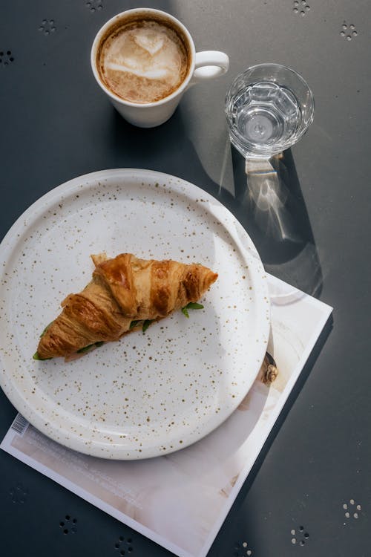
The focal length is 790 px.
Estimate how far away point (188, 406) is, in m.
0.654
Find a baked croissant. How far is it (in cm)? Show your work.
Position in the image: (121, 302)
Opposite edges: (39, 341), (202, 265)
Size in pixels = √((202 − 39)² + (341 − 265)²) = 180 px
Actual size ≈ 14.4 cm
Depth = focal length × actual size ÷ size in pixels = 790 × 14.4 ÷ 180 = 63.2 cm
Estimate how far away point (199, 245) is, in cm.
66.8
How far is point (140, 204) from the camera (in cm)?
66.9
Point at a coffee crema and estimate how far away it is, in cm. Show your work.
Position in the image: (143, 59)
Opposite edges: (97, 66), (190, 52)
Size in pixels = √((190 − 97)² + (66 − 52)²) = 94 px
Actual size ≈ 7.4 cm
Depth = focal length × actual size ÷ size in pixels = 790 × 7.4 ÷ 94 = 62.2 cm
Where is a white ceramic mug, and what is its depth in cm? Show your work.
Position in the image: (171, 102)
Opposite edges: (99, 85), (228, 59)
Size in pixels = √((228 − 99)² + (85 − 59)²) = 132 px
Actual size ≈ 10.3 cm
Depth = focal length × actual size ÷ size in pixels = 790 × 10.3 ÷ 132 = 61.6 cm
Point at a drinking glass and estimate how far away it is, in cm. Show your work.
Position in the image: (268, 110)
Opposite edges: (246, 160), (288, 67)
Size in pixels = √((288 − 246)² + (160 − 67)²) = 102 px
Actual size ≈ 8.8 cm
Depth = focal length × actual size ÷ size in pixels = 790 × 8.8 ÷ 102 = 68.2 cm
